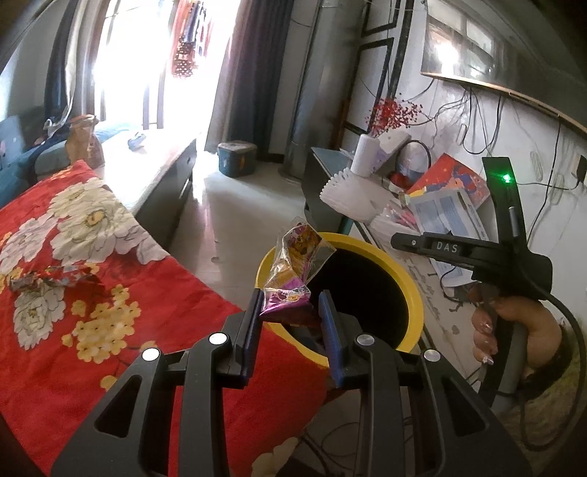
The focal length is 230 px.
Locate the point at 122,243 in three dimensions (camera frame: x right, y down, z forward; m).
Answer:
(-0.212, 0.003, 0.224)

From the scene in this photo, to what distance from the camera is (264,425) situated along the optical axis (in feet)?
0.390

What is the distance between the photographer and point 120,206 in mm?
281

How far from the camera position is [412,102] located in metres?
0.881

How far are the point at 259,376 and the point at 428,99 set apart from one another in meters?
1.193

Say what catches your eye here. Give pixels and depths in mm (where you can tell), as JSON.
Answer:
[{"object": "yellow-rimmed trash bin", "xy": [411, 290], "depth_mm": 341}, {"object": "red floral blanket", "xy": [110, 330], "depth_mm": 143}, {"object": "small bin", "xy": [237, 157], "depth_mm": 1652}, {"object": "crumpled wrapper", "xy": [55, 275]}]

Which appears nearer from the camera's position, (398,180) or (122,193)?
(122,193)

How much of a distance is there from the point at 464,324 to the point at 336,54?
1834 millimetres

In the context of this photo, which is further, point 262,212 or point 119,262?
point 262,212

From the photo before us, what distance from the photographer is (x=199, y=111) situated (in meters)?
2.139

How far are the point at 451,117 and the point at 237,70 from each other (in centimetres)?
162.8

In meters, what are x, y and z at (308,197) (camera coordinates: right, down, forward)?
(0.092, -0.244, 1.264)

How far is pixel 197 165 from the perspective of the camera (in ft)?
5.989

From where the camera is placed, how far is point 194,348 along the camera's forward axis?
69mm

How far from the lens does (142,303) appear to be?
17.7 cm

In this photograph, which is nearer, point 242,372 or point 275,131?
point 242,372

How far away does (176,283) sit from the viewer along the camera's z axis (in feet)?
0.671

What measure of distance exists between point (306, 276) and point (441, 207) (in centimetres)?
67.6
